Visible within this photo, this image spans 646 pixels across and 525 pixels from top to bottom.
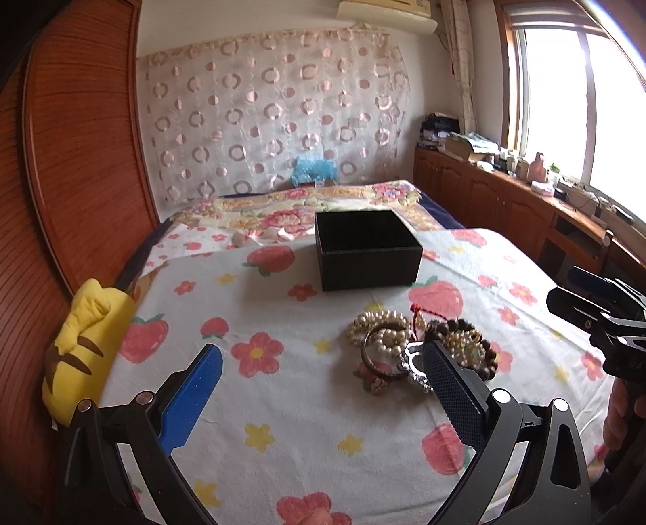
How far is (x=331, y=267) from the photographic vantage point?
0.285m

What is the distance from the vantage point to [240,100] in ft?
4.984

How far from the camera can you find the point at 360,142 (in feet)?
6.185

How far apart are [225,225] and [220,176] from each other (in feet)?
3.405

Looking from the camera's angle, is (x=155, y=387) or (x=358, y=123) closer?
(x=155, y=387)

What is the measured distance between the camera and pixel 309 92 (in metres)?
1.593

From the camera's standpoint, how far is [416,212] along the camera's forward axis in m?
1.188

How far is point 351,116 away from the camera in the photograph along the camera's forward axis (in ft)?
5.769

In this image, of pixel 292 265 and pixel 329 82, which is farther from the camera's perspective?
pixel 329 82

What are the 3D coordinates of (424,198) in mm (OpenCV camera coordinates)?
(588, -442, 1308)

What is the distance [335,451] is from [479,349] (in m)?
0.168

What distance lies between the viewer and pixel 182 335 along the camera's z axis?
248 millimetres

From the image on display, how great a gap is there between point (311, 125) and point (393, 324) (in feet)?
6.591

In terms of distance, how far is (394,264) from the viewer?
0.957 feet

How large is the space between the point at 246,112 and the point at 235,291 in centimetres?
188.7

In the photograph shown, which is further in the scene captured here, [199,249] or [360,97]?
[360,97]

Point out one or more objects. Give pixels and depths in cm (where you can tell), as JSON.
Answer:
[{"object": "black box", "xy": [367, 250]}, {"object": "pearl strands", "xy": [382, 333]}, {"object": "flowered bedspread", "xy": [282, 423], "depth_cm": 17.4}, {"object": "metal bangle", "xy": [373, 359]}]

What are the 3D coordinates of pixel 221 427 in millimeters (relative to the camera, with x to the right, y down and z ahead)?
(-85, 127, 167)
